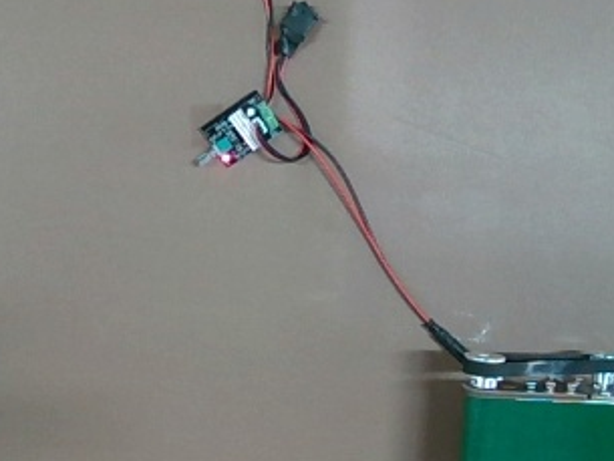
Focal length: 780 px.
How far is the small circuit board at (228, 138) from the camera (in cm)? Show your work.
Real span ≈ 6.5 cm
Opposite edges: (195, 161), (270, 109)
Span in the image = √((270 − 195)² + (161 − 109)²) = 91 px
Distance from the camera = focal length × real span / span in the image = 780 × 6.5 / 91 = 55.7 cm
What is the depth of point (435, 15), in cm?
56.9
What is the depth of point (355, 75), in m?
0.570
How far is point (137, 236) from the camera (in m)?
0.573
